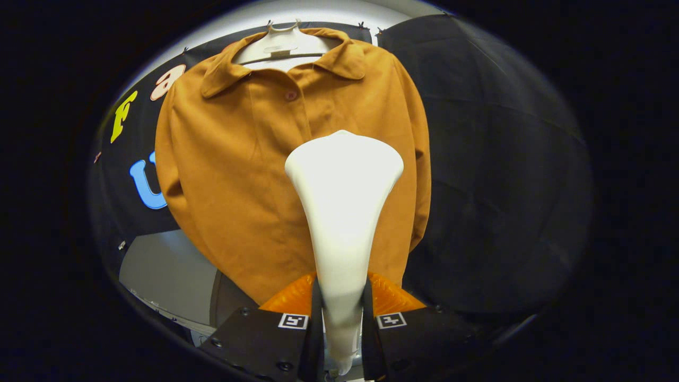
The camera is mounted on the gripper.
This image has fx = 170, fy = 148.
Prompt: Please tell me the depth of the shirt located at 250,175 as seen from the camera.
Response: 210 mm.

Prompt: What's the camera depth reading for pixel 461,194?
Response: 576 mm.

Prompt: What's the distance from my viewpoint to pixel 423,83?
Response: 560 mm.

